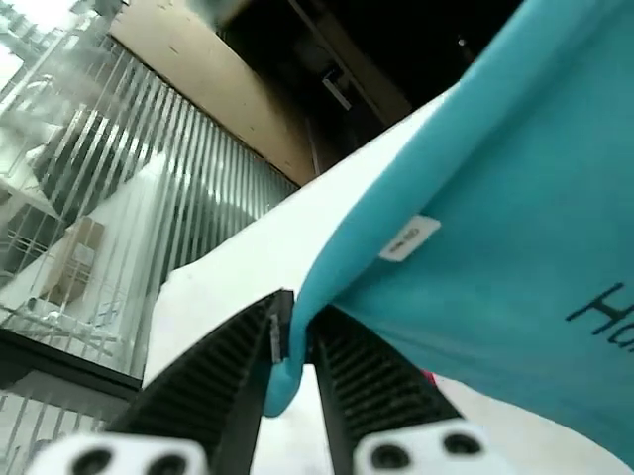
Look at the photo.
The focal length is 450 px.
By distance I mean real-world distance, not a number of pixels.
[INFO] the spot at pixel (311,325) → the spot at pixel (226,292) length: 51.5 cm
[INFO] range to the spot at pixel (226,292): 61.6 cm
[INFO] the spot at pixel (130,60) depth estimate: 120.1 cm
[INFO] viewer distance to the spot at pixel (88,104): 102.1 cm
